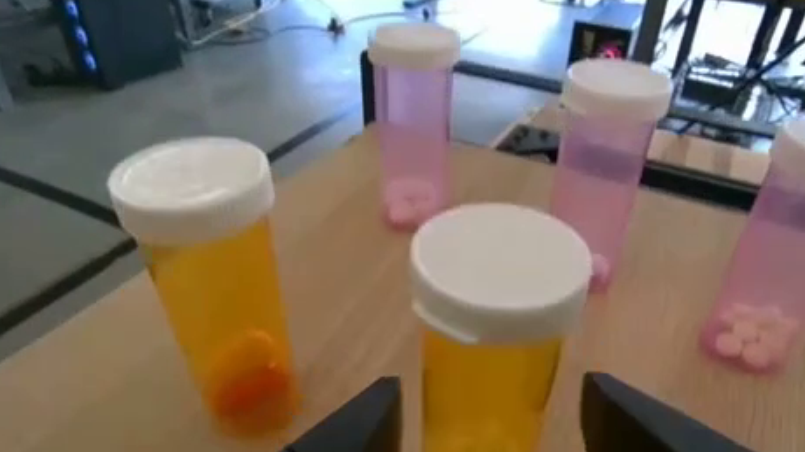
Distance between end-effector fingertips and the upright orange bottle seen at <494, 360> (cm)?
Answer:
3.3
